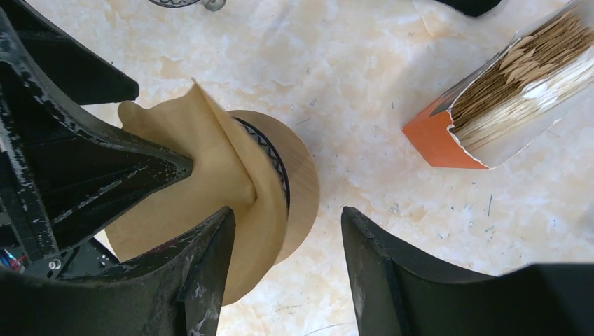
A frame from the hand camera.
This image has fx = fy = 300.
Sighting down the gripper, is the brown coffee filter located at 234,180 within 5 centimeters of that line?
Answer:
yes
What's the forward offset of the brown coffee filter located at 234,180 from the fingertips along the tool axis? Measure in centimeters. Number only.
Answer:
2.8
